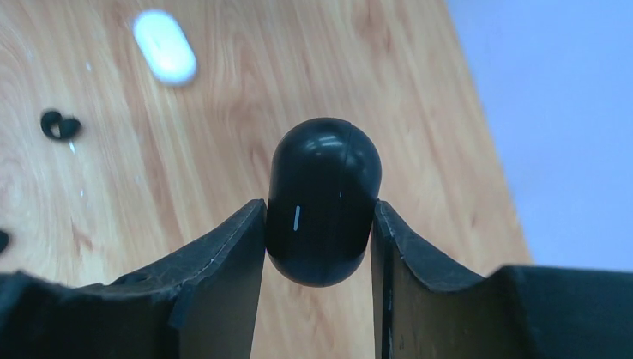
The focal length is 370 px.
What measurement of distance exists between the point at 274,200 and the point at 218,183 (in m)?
0.222

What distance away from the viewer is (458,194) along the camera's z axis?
467 mm

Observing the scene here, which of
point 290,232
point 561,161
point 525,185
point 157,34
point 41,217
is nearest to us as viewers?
point 290,232

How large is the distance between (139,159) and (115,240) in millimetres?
69

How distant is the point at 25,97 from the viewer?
289 mm

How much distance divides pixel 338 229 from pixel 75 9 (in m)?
0.328

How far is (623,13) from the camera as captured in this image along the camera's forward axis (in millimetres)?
358

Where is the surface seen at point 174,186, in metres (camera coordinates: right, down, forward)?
(-0.123, 0.006, 0.324)

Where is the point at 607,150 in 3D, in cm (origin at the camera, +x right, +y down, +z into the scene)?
(32.7, -3.2, 39.9)

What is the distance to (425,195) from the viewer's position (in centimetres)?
44.4

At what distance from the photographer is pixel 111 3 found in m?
0.328

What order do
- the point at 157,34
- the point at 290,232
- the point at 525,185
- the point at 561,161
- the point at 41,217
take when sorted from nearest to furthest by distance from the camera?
the point at 290,232 → the point at 41,217 → the point at 157,34 → the point at 561,161 → the point at 525,185

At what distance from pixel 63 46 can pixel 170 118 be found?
100 mm

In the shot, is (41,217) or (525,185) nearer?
(41,217)

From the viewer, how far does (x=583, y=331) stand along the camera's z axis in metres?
0.030

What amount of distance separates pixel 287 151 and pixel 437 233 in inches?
14.19

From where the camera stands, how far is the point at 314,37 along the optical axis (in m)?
0.416

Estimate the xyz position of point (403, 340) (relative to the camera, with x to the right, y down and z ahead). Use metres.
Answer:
(0.018, 0.033, 0.075)

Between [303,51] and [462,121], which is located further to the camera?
[462,121]

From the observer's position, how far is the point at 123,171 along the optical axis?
30.9 centimetres

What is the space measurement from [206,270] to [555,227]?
20.26 inches

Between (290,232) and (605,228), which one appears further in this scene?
(605,228)

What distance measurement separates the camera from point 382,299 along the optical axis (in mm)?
98
